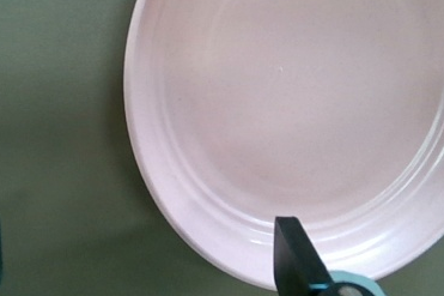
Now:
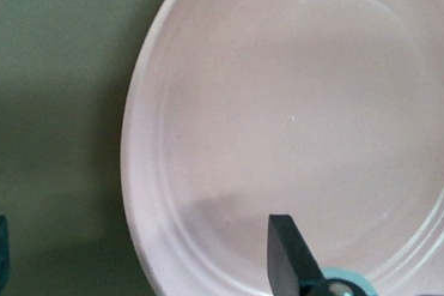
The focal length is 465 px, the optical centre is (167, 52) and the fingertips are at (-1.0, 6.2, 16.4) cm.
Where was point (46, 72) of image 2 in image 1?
[55, 61]
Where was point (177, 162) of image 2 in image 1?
[182, 121]
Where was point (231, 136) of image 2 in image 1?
[227, 91]
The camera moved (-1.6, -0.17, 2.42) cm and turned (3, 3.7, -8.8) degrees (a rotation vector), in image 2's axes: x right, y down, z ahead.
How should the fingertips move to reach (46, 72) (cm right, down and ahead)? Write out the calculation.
Match in image 1: (55, 61)
Lens distortion: small
With the camera's turn undone = (55, 61) rotated by (-3, -3.7, 8.8) degrees = (21, 66)
Parallax in x = 21 − 46 = -25 px
Pixels from centre = 21 − 167 = -146 px
Depth = (focal length × move right − pixels from centre × move ahead) / parallax = (465 × (-1.6) − (-146) × 2.42) / (-25) = (-744 − (-353.32)) / (-25) = -390.68 / (-25) = 15.6 cm
Right of the camera = (x − centre x) × depth / focal length = (46 − 167) × 15.6 / 465 = -4.1 cm
Down from the camera = (y − centre y) × depth / focal length = (72 − 52) × 15.6 / 465 = 0.7 cm
Offset = (right, down, depth) − fingertips = (-4.1, 0.7, 15.6) − (-1.0, 6.2, 16.4) = (-3.1, -5.5, -0.8) cm
Between the fingers? no
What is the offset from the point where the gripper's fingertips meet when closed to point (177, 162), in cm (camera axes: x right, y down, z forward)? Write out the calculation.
Match in image 1: (182, 121)
Lens distortion: small
With the camera's turn undone = (182, 121) rotated by (-3, -3.7, 8.8) degrees = (139, 145)
Parallax in x = 139 − 177 = -38 px
Pixels from centre = 139 − 167 = -28 px
Depth = (focal length × move right − pixels from centre × move ahead) / parallax = (465 × (-1.6) − (-28) × 2.42) / (-38) = (-744 − (-67.76)) / (-38) = -676.24 / (-38) = 17.8 cm
Right of the camera = (x − centre x) × depth / focal length = (177 − 167) × 17.8 / 465 = 0.4 cm
Down from the camera = (y − centre y) × depth / focal length = (162 − 52) × 17.8 / 465 = 4.2 cm
Offset = (right, down, depth) − fingertips = (0.4, 4.2, 17.8) − (-1.0, 6.2, 16.4) = (1.4, -2.0, 1.4) cm
Between the fingers? no
